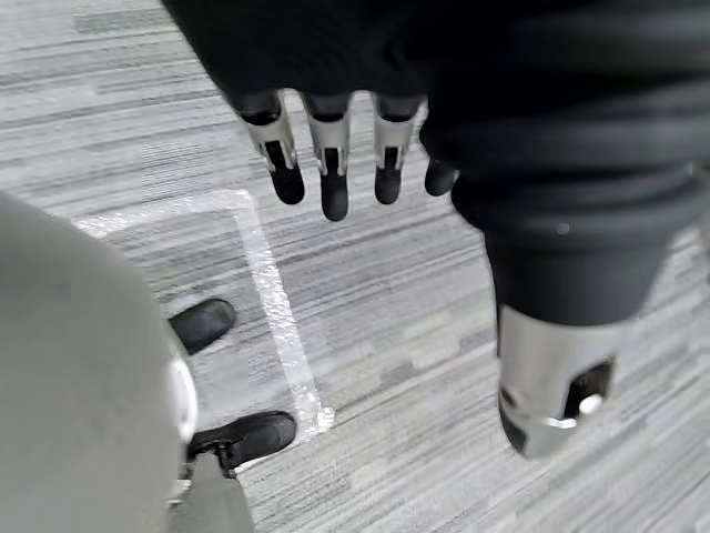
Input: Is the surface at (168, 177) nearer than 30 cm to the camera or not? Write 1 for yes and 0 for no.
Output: 0
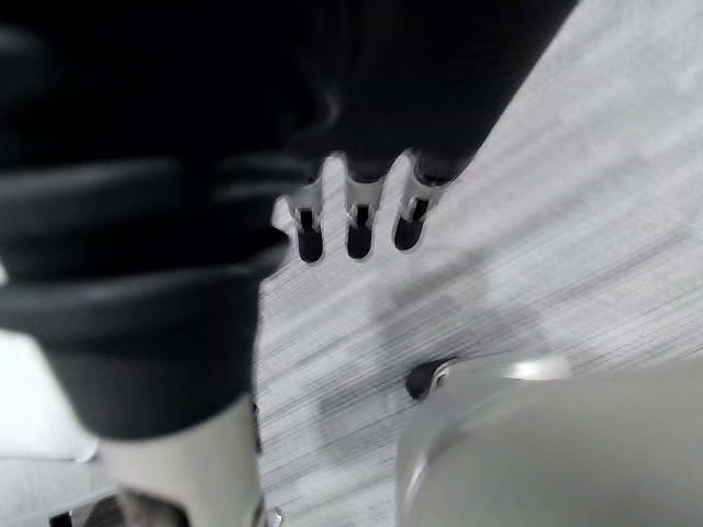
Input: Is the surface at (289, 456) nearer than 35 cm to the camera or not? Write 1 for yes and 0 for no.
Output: 0
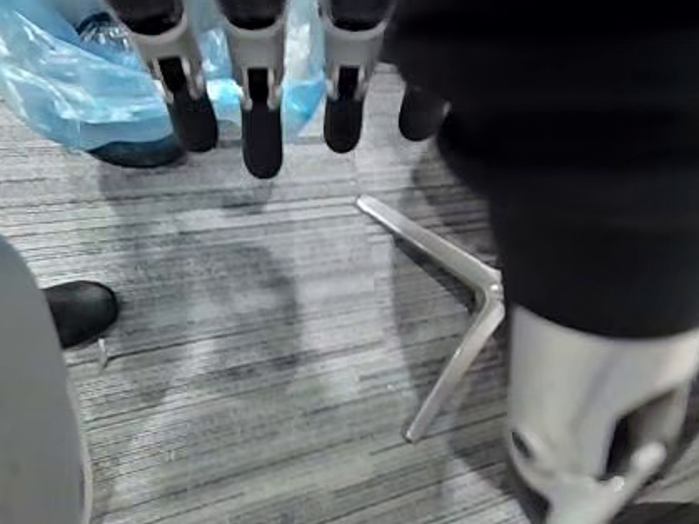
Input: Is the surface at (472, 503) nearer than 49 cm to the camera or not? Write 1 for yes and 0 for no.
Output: 0
